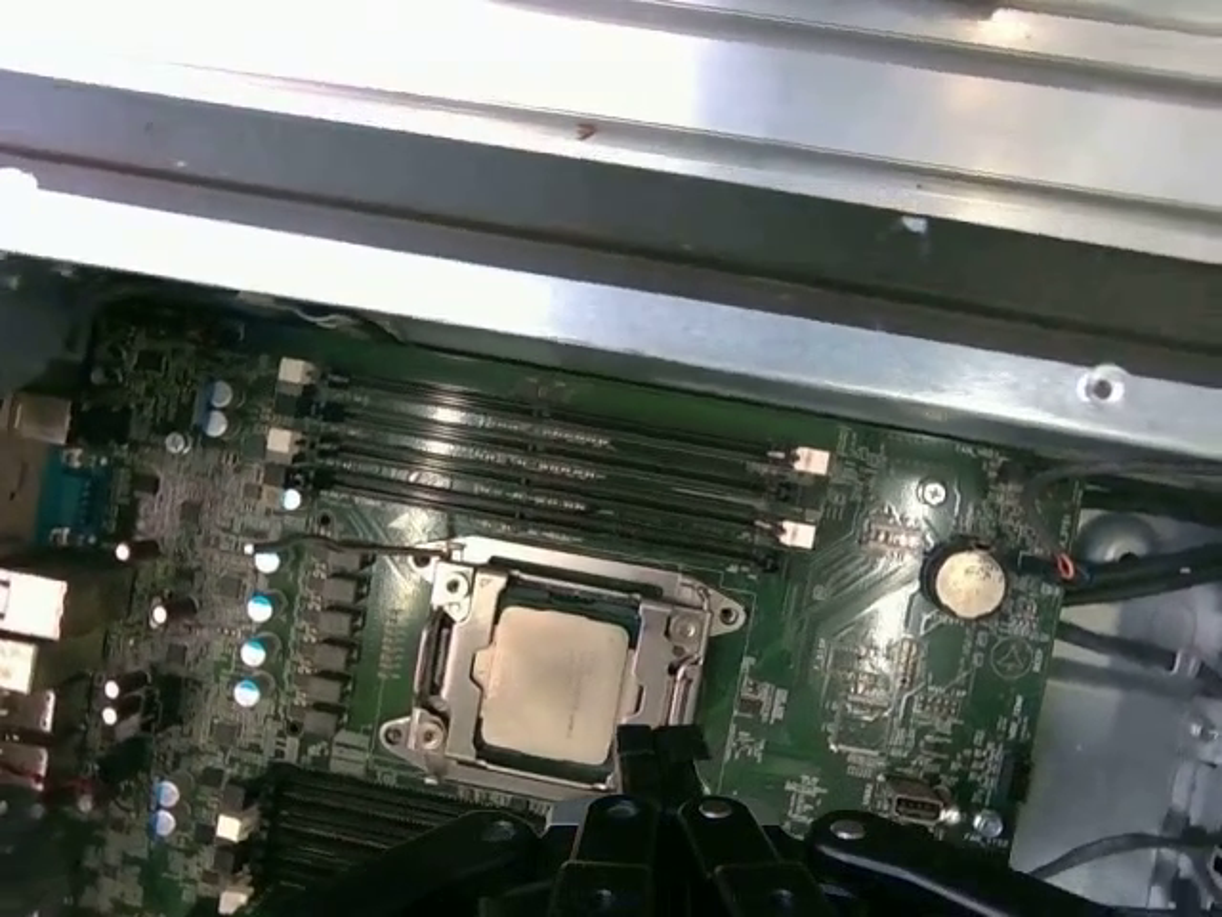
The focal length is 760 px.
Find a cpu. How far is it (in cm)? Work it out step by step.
Pixel: (550, 677)
Edge pixels: (533, 757), (562, 611)
Span in pixels = √((562 - 533)² + (757 - 611)²) = 149 px
True span ≈ 4.5 cm
Depth = focal length × true span / span in pixels = 760 × 4.5 / 149 = 23.0 cm
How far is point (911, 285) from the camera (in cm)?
7.6
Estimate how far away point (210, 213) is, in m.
0.080
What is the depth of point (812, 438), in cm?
22.6
